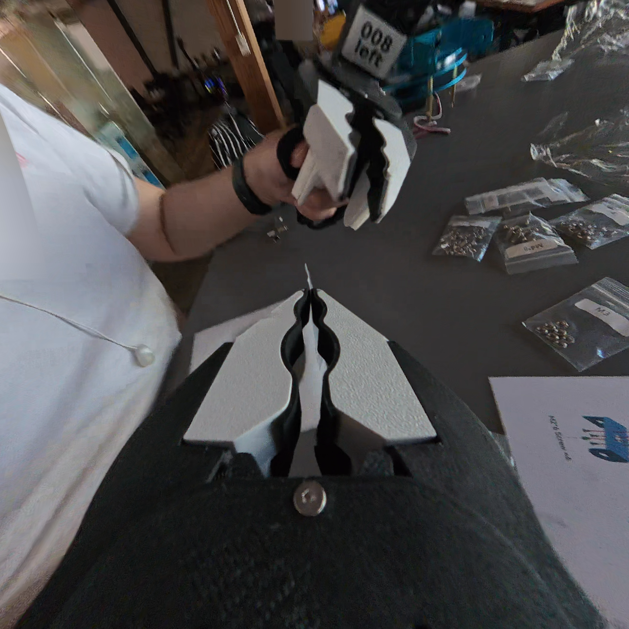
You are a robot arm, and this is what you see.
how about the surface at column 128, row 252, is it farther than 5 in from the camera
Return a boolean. True
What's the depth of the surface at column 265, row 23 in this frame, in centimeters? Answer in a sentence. The surface at column 265, row 23 sits 472.8 cm from the camera.
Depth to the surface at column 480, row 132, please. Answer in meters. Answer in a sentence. The distance between the lens and the surface at column 480, row 132 is 0.334 m.
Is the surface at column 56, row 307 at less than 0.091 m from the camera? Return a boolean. False
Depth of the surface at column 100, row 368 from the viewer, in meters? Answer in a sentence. Seen from the camera, the surface at column 100, row 368 lies at a depth of 0.206 m.
